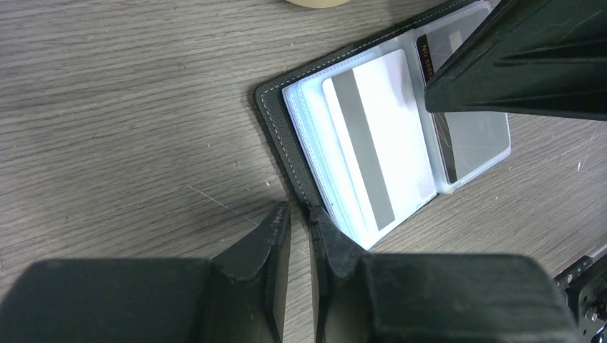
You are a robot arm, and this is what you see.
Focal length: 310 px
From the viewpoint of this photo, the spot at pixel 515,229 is 24 cm away.
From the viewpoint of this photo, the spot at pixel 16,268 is 11 cm away.
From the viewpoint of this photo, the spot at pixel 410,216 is 18 cm away.
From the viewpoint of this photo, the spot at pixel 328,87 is 14 cm away.
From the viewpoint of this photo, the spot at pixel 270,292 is 8 cm away.
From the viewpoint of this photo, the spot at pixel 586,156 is 27 cm away.
